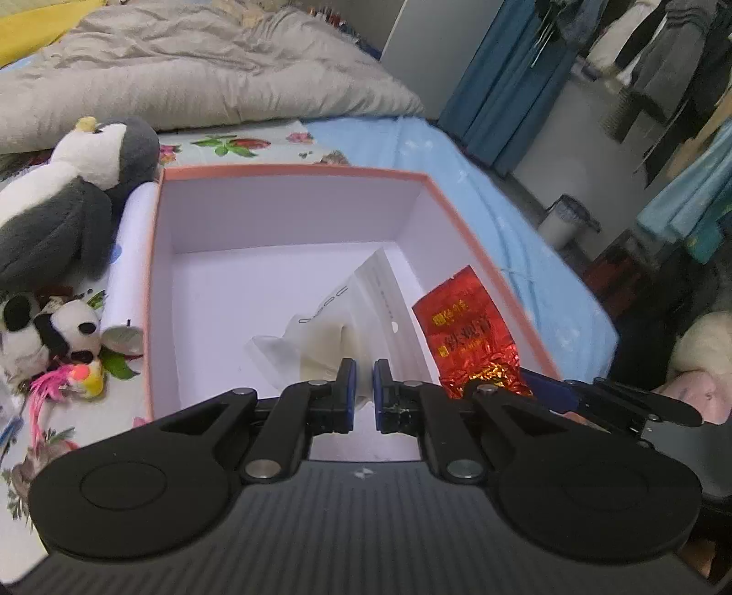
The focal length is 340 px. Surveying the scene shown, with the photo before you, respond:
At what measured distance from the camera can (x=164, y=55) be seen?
0.515 meters

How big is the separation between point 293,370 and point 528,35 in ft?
7.604

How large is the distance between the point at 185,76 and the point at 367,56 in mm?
663

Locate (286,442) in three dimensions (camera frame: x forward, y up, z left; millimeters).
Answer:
(67, -33, 17)

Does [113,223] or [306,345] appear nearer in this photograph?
[306,345]

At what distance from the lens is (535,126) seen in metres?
1.795

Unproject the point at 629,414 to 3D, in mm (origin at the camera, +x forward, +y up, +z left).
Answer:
(142, -72, -151)

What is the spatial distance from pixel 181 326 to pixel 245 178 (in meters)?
0.160

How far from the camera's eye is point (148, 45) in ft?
1.678

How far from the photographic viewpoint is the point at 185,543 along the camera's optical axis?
3.5 centimetres

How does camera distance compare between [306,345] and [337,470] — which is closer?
[337,470]

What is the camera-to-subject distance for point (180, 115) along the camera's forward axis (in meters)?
0.454

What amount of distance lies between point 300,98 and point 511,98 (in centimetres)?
173.0

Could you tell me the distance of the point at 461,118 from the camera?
2.097m

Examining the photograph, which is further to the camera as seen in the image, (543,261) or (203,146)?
(543,261)

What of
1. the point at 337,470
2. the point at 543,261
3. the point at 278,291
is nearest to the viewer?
the point at 337,470

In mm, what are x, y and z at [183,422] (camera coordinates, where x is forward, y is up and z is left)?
(72, -33, 45)

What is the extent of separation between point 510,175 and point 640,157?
96.7cm

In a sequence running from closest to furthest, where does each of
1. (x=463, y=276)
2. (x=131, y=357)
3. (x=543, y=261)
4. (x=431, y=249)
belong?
1. (x=463, y=276)
2. (x=131, y=357)
3. (x=431, y=249)
4. (x=543, y=261)

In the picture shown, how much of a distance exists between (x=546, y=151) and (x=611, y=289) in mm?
1068

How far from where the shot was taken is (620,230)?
1599mm

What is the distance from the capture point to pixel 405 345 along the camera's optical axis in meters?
0.156

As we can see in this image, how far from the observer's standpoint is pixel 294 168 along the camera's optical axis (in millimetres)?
332
